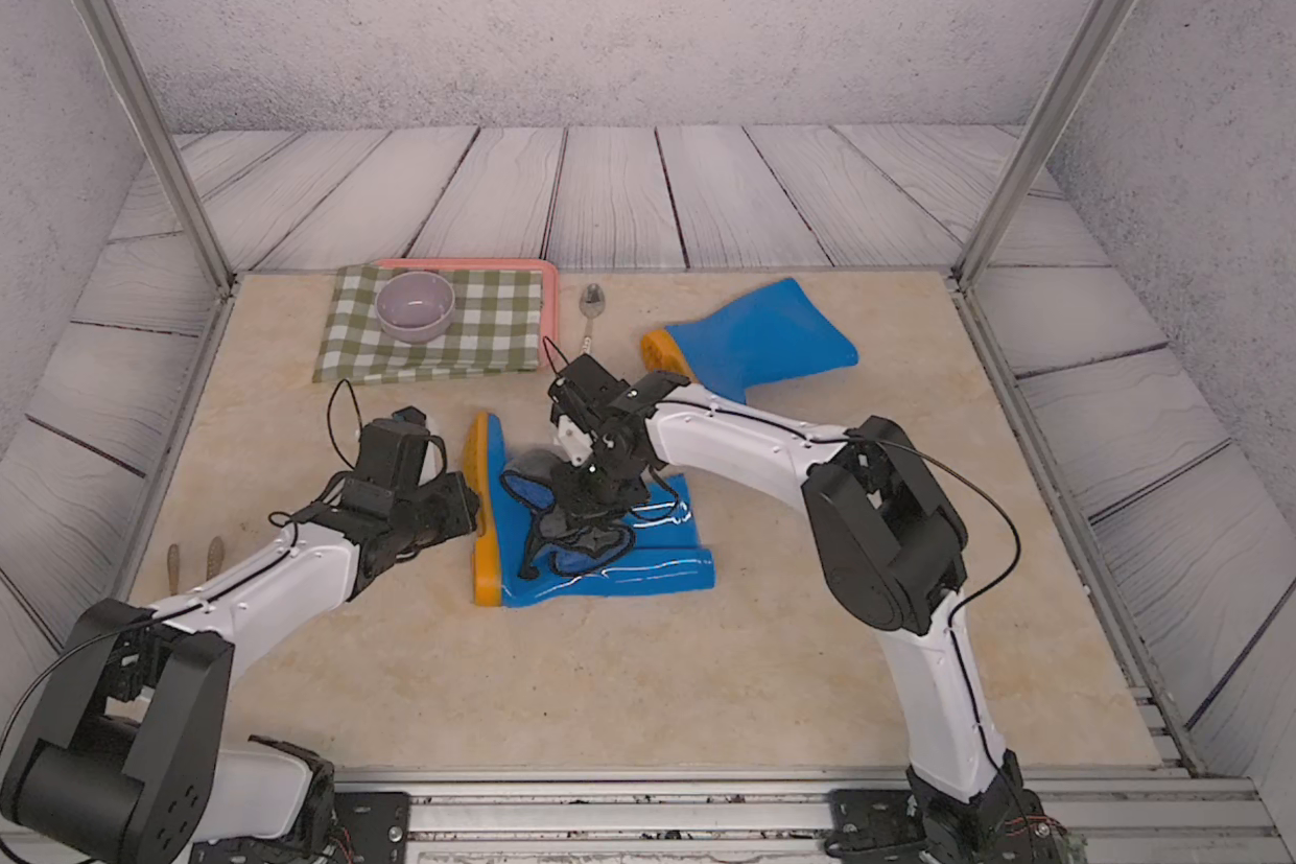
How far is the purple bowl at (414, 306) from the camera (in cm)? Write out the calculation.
Endpoints: (375, 300), (454, 313)
Physical size ≈ 11.8 cm
Size in the image = √((454 - 375)² + (313 - 300)²) = 80 px
Focal length ≈ 790 px
Depth = focal length · physical size / size in the image = 790 · 11.8 / 80 = 116.5 cm
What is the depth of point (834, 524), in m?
0.538
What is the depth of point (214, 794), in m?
0.470
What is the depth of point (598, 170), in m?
1.135
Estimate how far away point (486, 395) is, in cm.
108.2
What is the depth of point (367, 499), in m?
0.712
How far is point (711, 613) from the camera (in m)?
0.889
